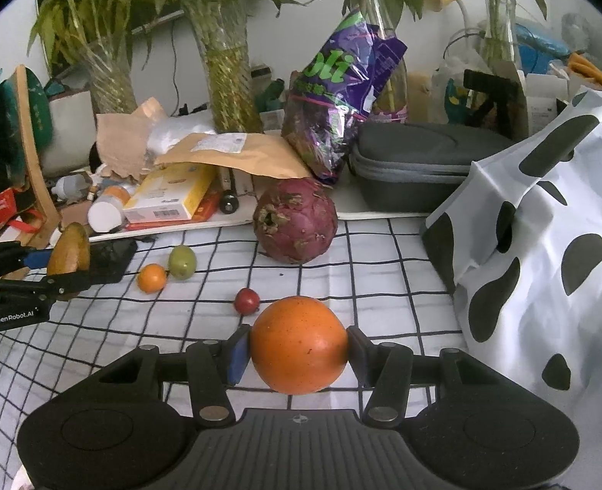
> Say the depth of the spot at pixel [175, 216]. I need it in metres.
The depth is 0.334 metres.
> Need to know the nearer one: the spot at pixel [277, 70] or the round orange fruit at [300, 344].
That's the round orange fruit at [300, 344].
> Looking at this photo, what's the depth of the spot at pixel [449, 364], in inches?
Somewhere near 2.9 inches.
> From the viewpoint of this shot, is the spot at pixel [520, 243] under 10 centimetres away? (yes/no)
no
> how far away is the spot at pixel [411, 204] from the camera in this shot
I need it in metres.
About 0.262 metres from the camera.
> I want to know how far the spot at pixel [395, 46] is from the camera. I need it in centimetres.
Looks like 27.4 centimetres.
